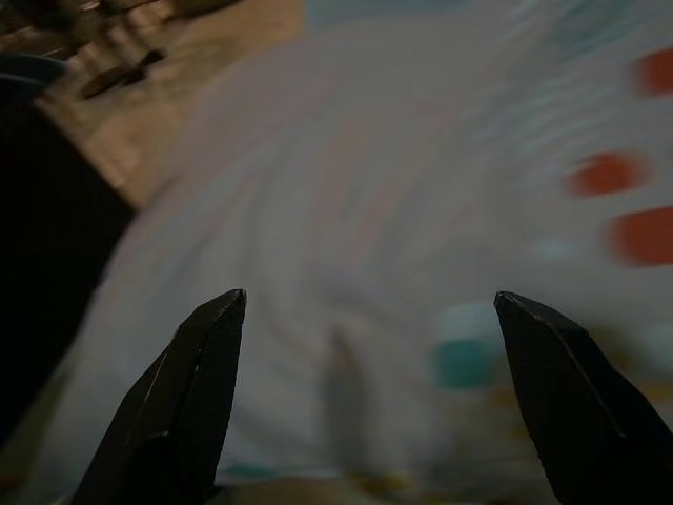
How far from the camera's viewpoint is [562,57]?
0.206 m

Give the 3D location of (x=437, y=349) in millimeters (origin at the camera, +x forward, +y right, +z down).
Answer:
(139, 34, 34)

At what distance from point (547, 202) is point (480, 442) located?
86mm

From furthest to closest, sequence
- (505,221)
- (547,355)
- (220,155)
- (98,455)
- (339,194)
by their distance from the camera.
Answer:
1. (220,155)
2. (339,194)
3. (505,221)
4. (547,355)
5. (98,455)

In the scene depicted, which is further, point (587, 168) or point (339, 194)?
point (339, 194)

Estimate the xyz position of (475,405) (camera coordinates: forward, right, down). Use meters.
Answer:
(0.127, 0.042, 0.048)

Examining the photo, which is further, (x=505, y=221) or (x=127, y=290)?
(x=127, y=290)

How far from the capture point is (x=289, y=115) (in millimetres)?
271

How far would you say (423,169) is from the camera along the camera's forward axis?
19.0 cm

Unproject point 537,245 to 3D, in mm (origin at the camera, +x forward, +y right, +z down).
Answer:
(143, 69, 0)

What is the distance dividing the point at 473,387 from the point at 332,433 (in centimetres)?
4.8

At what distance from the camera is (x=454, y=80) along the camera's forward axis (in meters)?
0.230

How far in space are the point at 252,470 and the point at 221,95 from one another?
0.295m

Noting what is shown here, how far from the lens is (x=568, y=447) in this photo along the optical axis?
0.253 feet

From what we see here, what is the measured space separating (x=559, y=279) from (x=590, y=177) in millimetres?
46

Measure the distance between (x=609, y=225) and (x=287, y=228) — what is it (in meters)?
0.127

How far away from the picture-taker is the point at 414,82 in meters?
0.244

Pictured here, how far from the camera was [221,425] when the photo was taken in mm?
87

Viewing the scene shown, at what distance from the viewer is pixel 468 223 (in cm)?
16.1

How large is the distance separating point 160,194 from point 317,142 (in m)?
0.107

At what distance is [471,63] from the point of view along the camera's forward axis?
23.6 centimetres

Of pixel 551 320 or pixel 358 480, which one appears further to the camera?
pixel 358 480

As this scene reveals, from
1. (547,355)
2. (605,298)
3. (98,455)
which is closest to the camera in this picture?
(98,455)
